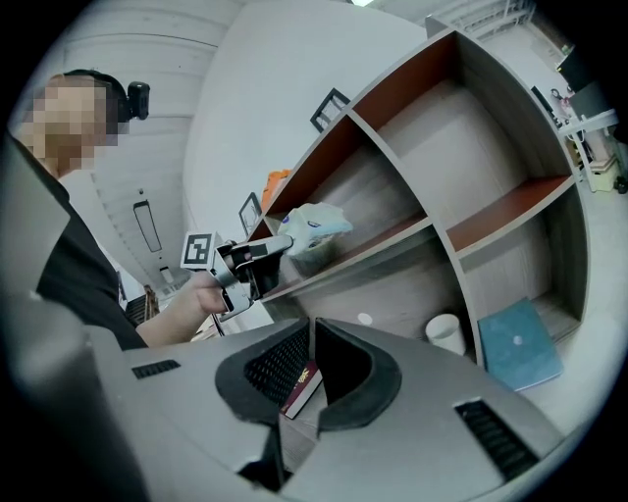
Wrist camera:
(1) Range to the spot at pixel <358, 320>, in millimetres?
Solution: 472 millimetres.
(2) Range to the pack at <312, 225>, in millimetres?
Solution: 245 millimetres.
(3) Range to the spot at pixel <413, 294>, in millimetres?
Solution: 338 millimetres.
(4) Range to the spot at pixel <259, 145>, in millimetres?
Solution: 488 millimetres.
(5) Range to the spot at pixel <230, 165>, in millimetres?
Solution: 644 millimetres.
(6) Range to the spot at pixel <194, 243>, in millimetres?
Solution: 204 millimetres.
